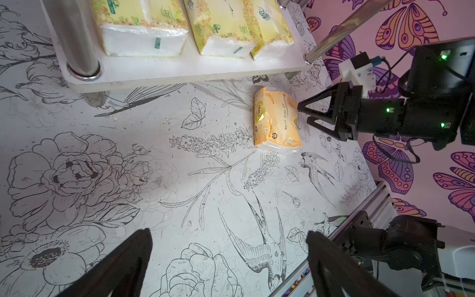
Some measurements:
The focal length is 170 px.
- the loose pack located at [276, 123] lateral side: Right
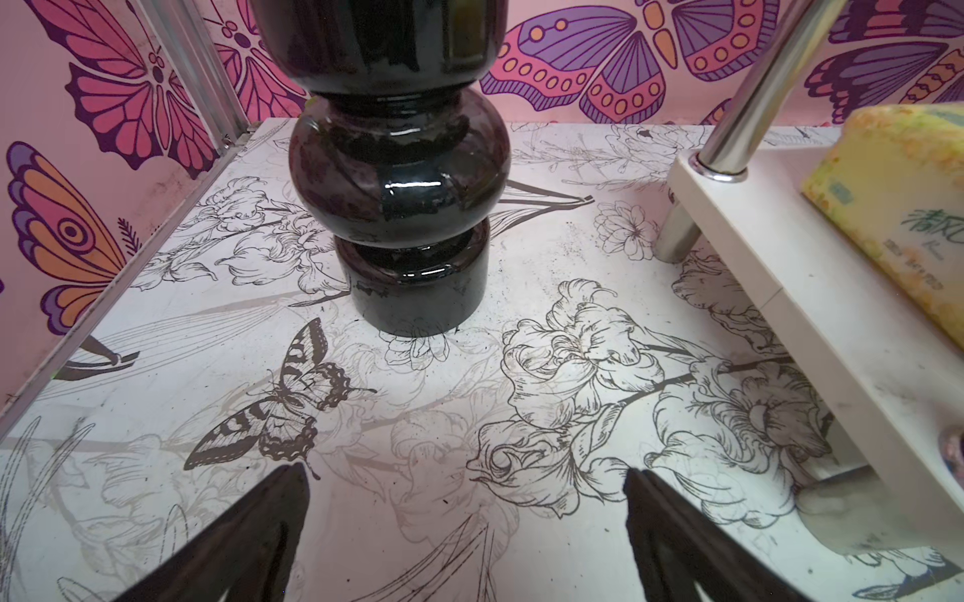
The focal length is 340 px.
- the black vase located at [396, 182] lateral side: Left
